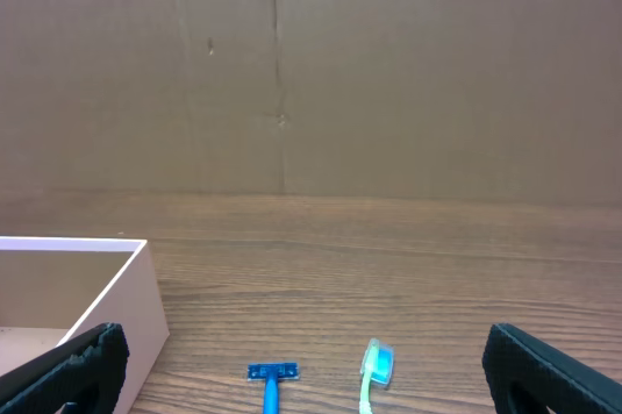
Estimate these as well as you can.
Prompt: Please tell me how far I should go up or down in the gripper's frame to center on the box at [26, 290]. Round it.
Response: Down by 14 cm.

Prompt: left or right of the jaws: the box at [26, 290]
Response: Left.

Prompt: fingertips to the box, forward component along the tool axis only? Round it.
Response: 21 cm.

